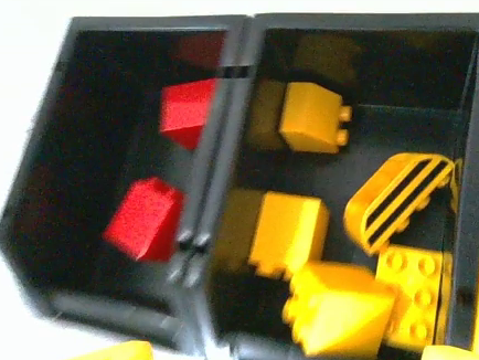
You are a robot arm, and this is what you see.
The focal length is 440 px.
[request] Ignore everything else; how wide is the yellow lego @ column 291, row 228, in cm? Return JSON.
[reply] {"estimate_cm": 3.8}
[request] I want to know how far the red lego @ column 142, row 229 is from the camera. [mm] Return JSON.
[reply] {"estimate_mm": 255}
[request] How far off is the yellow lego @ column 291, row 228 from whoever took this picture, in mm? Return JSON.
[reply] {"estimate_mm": 231}
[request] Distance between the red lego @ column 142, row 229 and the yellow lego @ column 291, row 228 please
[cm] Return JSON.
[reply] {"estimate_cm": 9.0}
